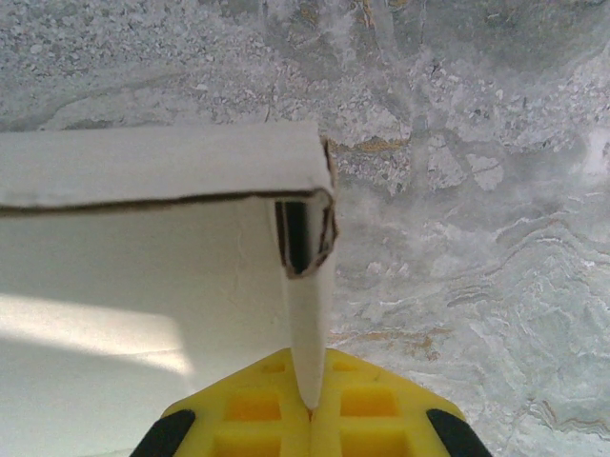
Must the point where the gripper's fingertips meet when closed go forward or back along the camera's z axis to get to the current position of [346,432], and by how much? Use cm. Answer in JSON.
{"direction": "back", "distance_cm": 3.5}

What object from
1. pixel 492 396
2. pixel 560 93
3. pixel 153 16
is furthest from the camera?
pixel 492 396

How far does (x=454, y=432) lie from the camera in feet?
0.186

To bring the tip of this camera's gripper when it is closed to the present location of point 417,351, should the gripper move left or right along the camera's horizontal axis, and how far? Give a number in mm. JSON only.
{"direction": "right", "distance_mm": 44}

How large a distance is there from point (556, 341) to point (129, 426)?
0.179 metres

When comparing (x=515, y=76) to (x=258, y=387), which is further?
(x=515, y=76)

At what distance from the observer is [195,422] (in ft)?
0.201

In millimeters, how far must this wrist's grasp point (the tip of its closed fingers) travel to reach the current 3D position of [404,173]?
76

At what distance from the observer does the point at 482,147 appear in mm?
136

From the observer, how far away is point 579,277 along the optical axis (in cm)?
15.3

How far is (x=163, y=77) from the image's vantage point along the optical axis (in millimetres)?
116

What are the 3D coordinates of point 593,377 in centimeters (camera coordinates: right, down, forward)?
(12.8, 6.6, 16.4)

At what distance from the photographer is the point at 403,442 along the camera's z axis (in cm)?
5.9

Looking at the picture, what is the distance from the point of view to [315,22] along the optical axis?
0.392 ft

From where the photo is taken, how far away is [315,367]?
0.080 metres

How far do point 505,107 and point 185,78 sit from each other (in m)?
0.112

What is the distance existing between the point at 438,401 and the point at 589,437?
16.3 centimetres

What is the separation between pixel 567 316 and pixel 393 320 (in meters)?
0.078

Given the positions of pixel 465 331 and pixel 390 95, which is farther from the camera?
pixel 465 331

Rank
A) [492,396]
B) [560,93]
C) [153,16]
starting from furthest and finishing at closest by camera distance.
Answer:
[492,396], [560,93], [153,16]

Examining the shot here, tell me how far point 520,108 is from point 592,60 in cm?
3.2

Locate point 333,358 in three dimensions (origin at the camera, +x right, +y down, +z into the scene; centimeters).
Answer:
(0.6, 3.0, 8.6)

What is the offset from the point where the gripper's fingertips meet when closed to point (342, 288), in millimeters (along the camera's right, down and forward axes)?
(12, -13, 45)

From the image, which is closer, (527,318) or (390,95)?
(390,95)

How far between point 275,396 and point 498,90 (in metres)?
0.127

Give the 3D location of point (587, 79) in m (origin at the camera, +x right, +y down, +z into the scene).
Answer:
(0.104, -0.055, 0.136)

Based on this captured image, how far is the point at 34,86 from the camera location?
112 mm
